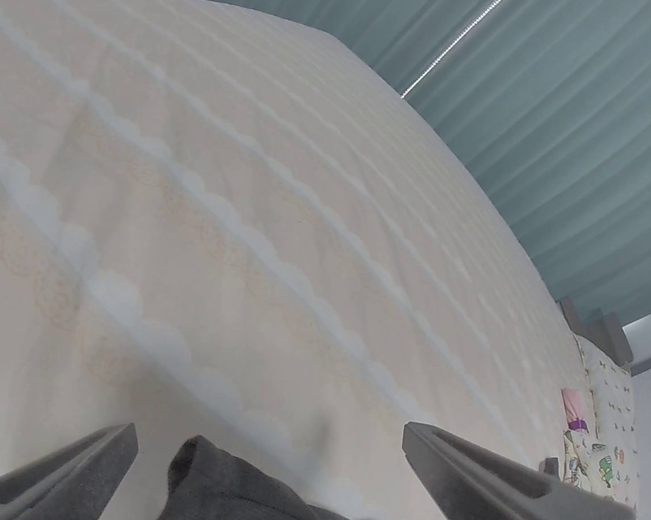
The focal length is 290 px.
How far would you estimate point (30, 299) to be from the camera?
0.245 feet

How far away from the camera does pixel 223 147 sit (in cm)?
19.5

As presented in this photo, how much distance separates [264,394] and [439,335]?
0.609ft

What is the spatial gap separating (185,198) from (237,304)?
0.221 ft

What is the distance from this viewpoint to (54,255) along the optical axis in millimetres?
89

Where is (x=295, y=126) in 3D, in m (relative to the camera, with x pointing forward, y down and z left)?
(0.285, -0.136, 0.027)

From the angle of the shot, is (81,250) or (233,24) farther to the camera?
(233,24)

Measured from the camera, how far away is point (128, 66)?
18.4cm

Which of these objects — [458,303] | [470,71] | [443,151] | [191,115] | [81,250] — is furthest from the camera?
[470,71]

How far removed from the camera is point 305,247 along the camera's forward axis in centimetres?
19.3

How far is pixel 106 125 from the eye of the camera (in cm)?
13.9

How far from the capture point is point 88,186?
114 millimetres

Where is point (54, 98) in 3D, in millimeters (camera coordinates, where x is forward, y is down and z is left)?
(124, -110, 165)

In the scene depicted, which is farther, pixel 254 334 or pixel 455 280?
pixel 455 280

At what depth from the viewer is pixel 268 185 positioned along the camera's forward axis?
7.98 inches

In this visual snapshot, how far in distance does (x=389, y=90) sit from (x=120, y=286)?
0.940 meters

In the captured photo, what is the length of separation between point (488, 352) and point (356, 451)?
0.251m

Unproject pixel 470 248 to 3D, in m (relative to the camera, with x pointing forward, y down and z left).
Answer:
(0.456, -0.020, -0.231)

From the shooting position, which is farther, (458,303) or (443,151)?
(443,151)

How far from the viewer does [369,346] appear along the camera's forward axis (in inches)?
7.36

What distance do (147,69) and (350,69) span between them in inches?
23.36

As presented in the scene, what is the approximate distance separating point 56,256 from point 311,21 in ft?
5.145

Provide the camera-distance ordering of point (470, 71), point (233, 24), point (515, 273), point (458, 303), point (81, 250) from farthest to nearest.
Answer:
point (470, 71) → point (515, 273) → point (233, 24) → point (458, 303) → point (81, 250)
